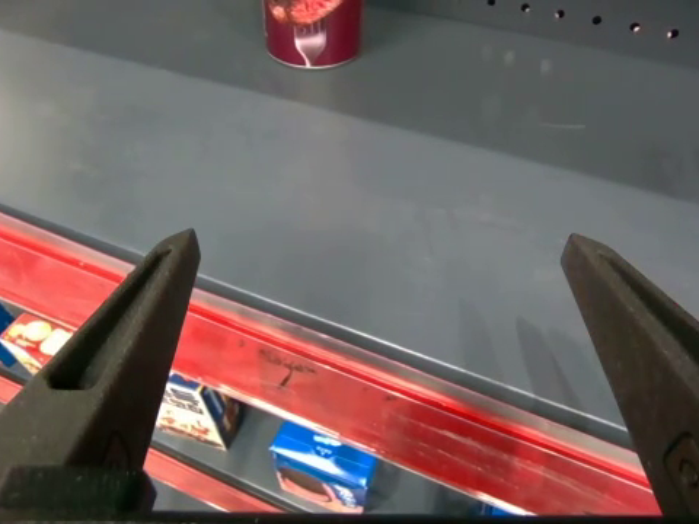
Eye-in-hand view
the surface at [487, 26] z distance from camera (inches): 14
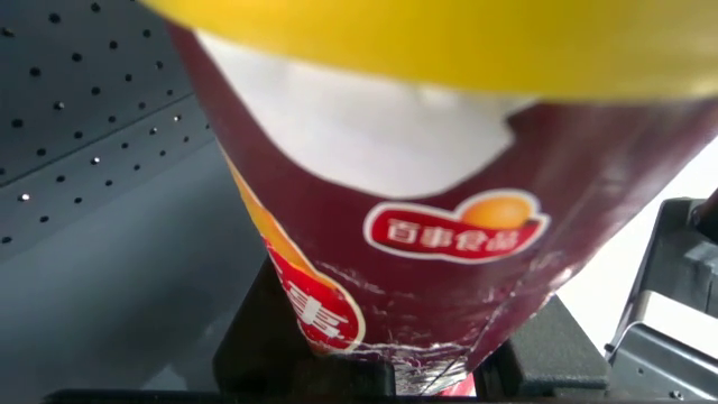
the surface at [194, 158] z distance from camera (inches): 11
